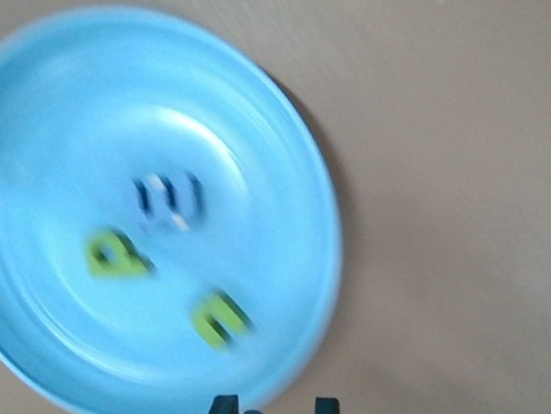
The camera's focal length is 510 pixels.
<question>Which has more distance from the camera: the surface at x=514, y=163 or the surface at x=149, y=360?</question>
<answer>surface at x=149, y=360</answer>
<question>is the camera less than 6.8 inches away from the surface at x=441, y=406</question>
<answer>No.</answer>
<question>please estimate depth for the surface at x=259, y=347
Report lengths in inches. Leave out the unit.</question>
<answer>9.9</answer>
